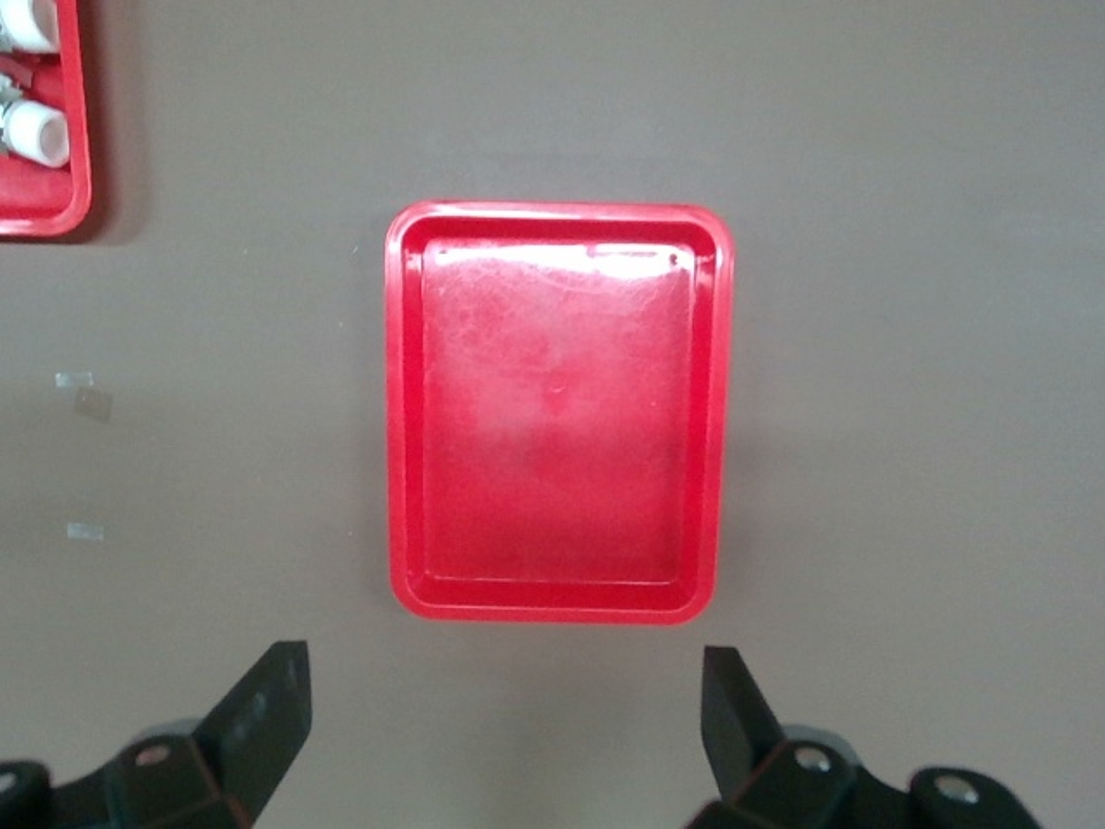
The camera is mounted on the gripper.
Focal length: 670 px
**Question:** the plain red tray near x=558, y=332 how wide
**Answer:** 262 millimetres

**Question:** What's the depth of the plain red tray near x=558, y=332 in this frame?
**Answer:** 541 millimetres

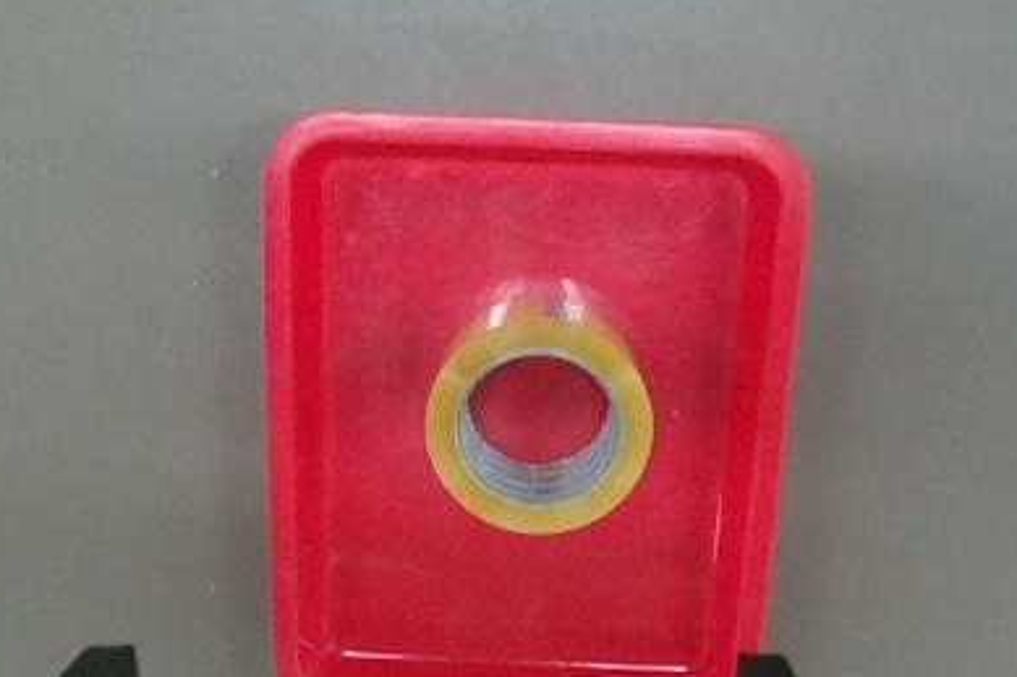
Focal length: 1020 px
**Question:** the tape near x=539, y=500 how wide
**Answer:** 113 millimetres

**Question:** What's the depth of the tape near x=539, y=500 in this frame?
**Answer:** 509 millimetres

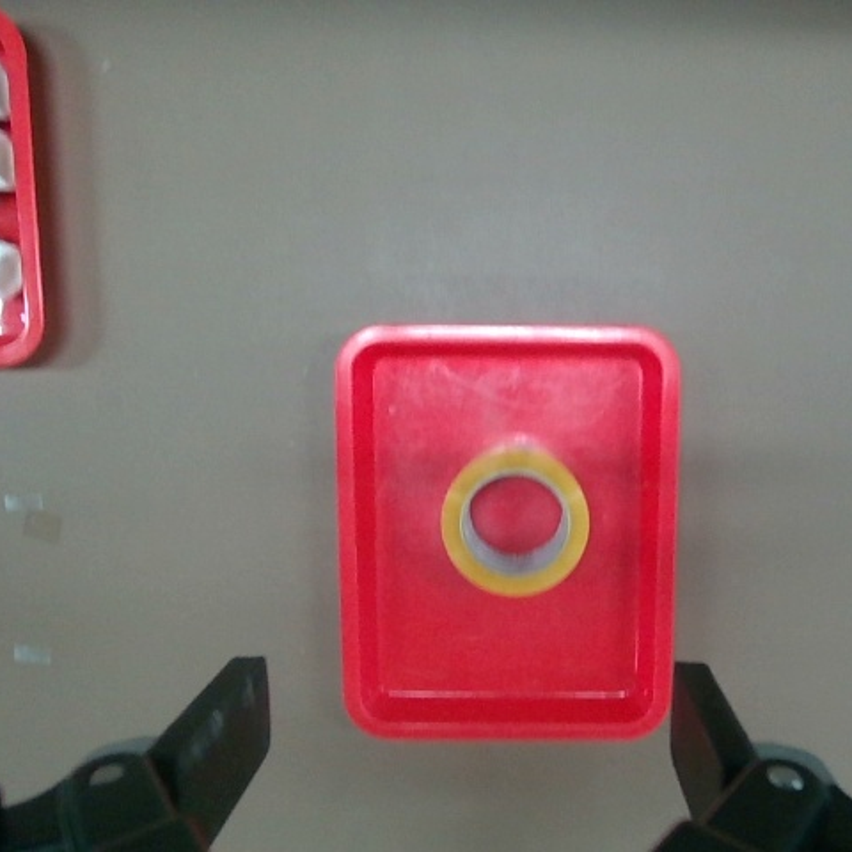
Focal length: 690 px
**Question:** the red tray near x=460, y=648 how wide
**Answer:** 262 millimetres

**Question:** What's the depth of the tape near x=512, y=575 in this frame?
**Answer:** 520 millimetres

